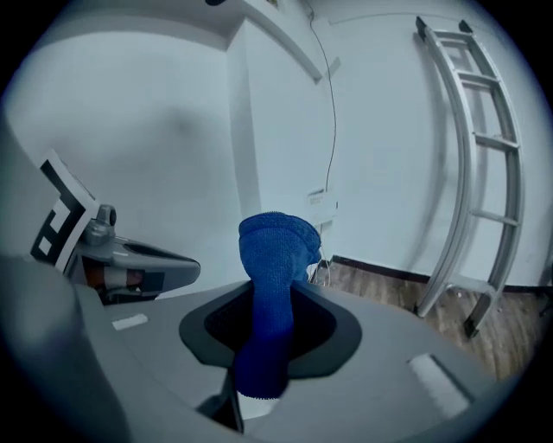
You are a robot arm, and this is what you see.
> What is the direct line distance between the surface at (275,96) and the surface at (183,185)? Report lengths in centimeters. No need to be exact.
The Euclidean distance from the surface at (275,96) to the surface at (183,185) measures 42 centimeters.
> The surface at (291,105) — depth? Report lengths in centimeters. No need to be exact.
The estimated depth of the surface at (291,105) from the camera is 44 centimeters.
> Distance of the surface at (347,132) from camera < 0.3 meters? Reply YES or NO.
NO.
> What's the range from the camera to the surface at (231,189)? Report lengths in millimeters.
The estimated depth of the surface at (231,189) from the camera is 432 millimeters.
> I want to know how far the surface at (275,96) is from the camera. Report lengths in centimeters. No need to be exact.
The depth of the surface at (275,96) is 36 centimeters.
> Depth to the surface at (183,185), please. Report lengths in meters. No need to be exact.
Seen from the camera, the surface at (183,185) lies at a depth of 0.31 meters.
